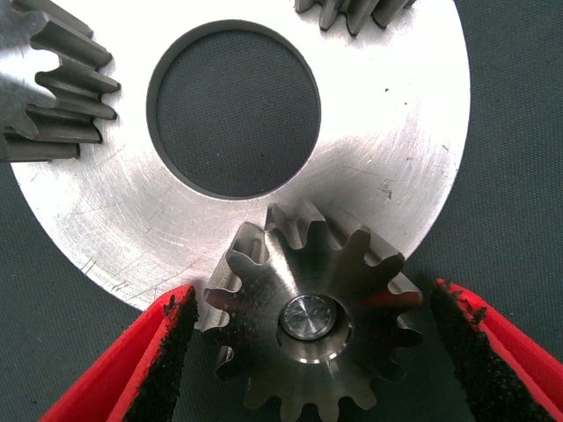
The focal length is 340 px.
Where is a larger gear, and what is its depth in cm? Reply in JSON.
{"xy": [310, 324], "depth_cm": 8.2}
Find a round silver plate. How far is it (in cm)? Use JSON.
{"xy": [139, 230], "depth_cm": 10.3}
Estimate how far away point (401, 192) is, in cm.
10.5
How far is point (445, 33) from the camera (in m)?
0.097
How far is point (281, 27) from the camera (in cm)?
9.6
